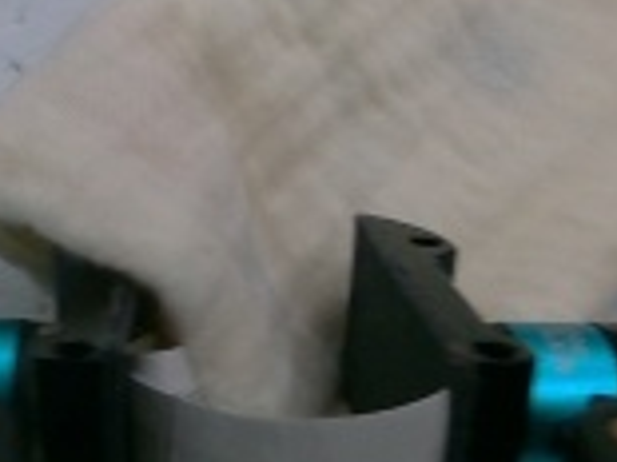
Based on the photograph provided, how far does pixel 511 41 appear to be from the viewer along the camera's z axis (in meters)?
0.130

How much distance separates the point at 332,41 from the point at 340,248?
36 mm

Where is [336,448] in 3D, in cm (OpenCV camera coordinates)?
(0.2, 1.7, 6.7)

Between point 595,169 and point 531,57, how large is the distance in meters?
0.019

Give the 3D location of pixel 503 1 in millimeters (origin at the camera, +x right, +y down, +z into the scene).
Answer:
(27, -33, 132)

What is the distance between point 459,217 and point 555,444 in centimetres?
3.2

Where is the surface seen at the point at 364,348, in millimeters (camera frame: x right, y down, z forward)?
(5, 12, 88)

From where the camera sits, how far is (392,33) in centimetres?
12.4

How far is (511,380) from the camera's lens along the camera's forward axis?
0.071 meters

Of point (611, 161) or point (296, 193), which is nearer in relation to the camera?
point (296, 193)

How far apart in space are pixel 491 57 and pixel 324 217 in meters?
0.047

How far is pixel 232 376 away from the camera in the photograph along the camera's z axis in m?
0.087

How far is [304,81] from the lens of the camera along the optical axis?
99 millimetres

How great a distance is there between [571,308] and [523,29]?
4.9 cm

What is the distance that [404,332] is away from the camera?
8.0 centimetres

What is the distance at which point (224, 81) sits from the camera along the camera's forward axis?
0.092 metres

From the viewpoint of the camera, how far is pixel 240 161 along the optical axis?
9.2 centimetres

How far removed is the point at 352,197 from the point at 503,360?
0.033m

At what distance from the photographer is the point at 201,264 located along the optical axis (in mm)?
84
